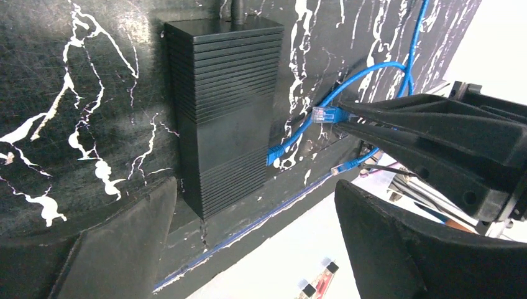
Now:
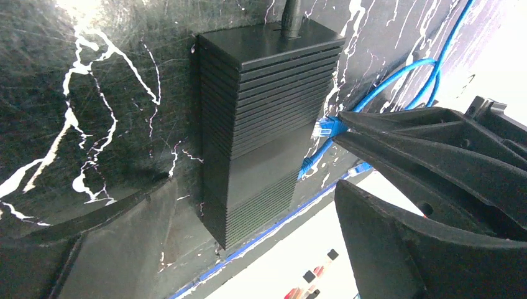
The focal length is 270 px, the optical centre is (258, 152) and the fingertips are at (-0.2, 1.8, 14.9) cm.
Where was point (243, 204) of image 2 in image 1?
[215, 173]
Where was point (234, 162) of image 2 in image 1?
[200, 127]
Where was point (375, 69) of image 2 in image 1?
[335, 66]
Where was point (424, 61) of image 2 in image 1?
[386, 63]
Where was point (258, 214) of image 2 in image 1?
[232, 187]
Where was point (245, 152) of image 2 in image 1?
[210, 118]
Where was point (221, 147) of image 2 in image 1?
[189, 114]
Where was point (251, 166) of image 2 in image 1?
[217, 134]
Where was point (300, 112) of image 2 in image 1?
[256, 88]
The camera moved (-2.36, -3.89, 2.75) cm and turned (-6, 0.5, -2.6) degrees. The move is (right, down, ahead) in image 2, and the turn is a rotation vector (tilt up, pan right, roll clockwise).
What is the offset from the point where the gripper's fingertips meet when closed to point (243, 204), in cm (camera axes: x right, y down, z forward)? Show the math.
Same point in image 1: (215, 173)
Lens distortion: small
Corrected for the turn = (215, 173) rotated by (6, -0.5, 2.6) degrees = (212, 143)
Disparity in y = 143 - 204 = -61 px
Pixels from centre = 143 - 152 = -9 px
Depth = (focal length × move down - pixels from centre × move ahead) / disparity = (270 × (-3.89) - (-9) × 2.75) / (-61) = (-1050.3 - (-24.75)) / (-61) = -1025.55 / (-61) = 16.8 cm
Right of the camera = (x - centre x) × depth / focal length = (243 - 258) × 16.8 / 270 = -0.9 cm
Down from the camera = (y - centre y) × depth / focal length = (204 - 152) × 16.8 / 270 = 3.2 cm
From the fingertips = (right, down, depth) - fingertips = (-0.9, 3.2, 16.8) - (-0.2, 1.8, 14.9) = (-0.7, 1.4, 1.9) cm
Between the fingers? no
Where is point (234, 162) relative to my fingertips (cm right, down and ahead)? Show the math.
Same point in image 1: (200, 127)
Lens distortion: small
Corrected for the turn = (200, 127) rotated by (6, -0.5, 2.6) degrees = (198, 95)
Disparity in y = 95 - 162 = -67 px
Pixels from centre = 95 - 152 = -57 px
Depth = (focal length × move down - pixels from centre × move ahead) / disparity = (270 × (-3.89) - (-57) × 2.75) / (-67) = (-1050.3 - (-156.75)) / (-67) = -893.55 / (-67) = 13.3 cm
Right of the camera = (x - centre x) × depth / focal length = (234 - 258) × 13.3 / 270 = -1.2 cm
Down from the camera = (y - centre y) × depth / focal length = (162 - 152) × 13.3 / 270 = 0.5 cm
From the fingertips = (right, down, depth) - fingertips = (-1.2, 0.5, 13.3) - (-0.2, 1.8, 14.9) = (-1.0, -1.3, -1.6) cm
Between the fingers? no
